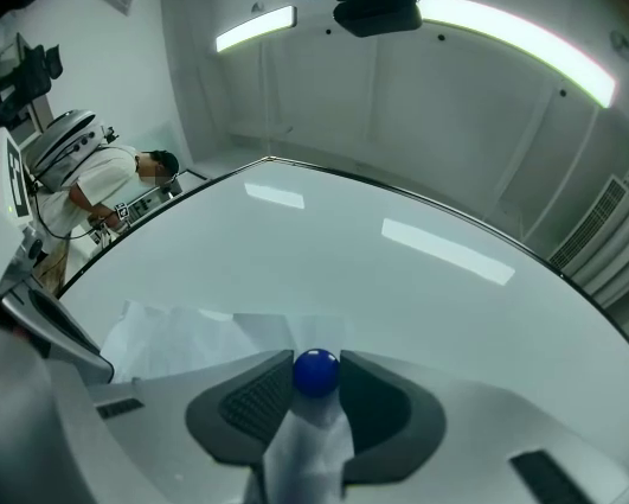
Prompt: How far back from the lens is pixel [462, 255]? Use inches. Leave out the unit.
Response: 6.4

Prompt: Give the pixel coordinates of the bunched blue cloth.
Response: No bunched blue cloth in view.

Prompt: Check whether pixel [181, 125] lies at a greater depth than pixel [218, 107].
Response: No.

